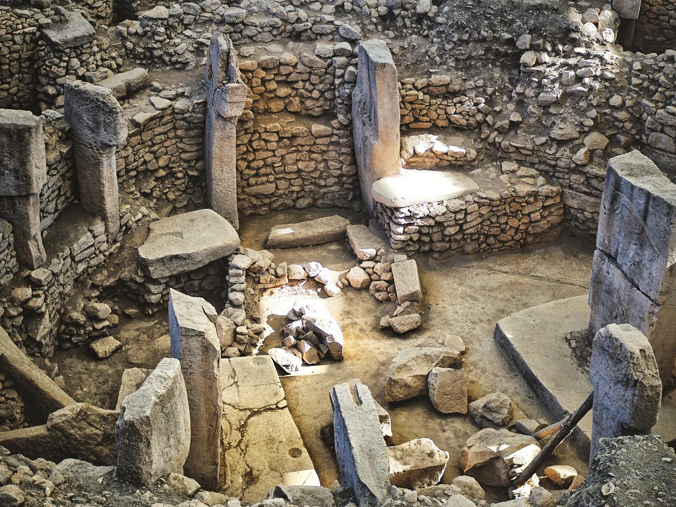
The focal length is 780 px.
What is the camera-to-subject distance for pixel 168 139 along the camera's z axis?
30.2 feet

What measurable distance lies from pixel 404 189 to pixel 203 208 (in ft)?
8.23

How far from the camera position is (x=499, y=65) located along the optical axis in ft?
32.6

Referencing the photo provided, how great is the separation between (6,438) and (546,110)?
6.99m

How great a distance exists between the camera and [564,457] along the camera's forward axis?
666cm

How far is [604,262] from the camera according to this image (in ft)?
23.5

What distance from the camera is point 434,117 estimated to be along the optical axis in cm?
1004

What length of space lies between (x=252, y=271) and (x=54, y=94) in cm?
306

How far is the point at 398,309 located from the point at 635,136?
3456mm

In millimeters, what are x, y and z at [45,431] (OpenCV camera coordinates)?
(-2179, 1322, 5836)

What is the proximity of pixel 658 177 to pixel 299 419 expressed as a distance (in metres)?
3.81

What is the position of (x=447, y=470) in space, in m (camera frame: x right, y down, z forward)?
(0.92, 1.82, 6.55)

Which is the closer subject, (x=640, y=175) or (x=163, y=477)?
(x=163, y=477)

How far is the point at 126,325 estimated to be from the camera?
8332mm

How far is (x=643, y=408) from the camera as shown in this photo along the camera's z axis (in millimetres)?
5129

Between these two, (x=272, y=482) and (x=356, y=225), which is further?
(x=356, y=225)

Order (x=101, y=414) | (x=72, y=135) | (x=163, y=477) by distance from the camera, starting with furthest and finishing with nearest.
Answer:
(x=72, y=135) → (x=101, y=414) → (x=163, y=477)

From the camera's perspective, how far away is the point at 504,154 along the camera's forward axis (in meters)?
9.80

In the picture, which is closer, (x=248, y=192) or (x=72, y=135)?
(x=72, y=135)

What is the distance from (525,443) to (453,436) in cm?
78

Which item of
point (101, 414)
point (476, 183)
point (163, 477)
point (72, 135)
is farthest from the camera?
point (476, 183)

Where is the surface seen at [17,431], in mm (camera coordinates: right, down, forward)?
(-2386, 1321, 5832)

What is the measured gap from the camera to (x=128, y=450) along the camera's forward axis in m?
4.73
